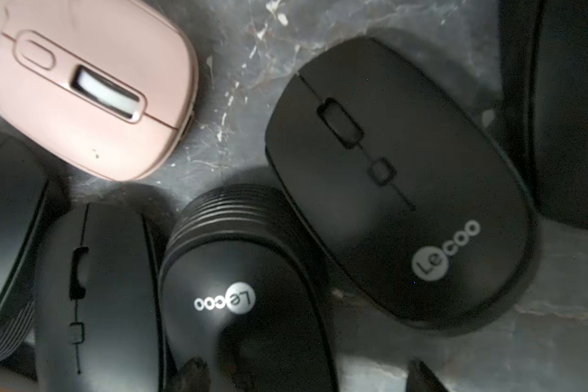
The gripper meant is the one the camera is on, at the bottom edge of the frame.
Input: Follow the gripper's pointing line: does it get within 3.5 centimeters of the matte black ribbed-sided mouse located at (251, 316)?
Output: Yes.
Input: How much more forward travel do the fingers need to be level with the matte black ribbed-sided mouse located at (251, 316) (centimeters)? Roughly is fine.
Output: 1 centimeter ahead.
